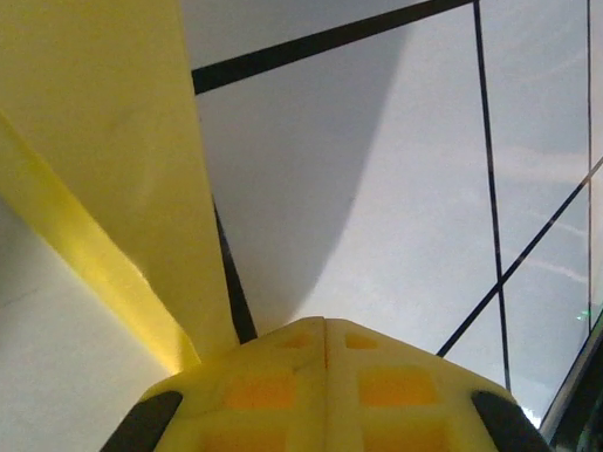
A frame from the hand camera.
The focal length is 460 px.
tool-frame up/down offset to the paper at (59, 66): Up: 5.8 cm
the paper at (59, 66) sideways correction: Left: 3.5 cm
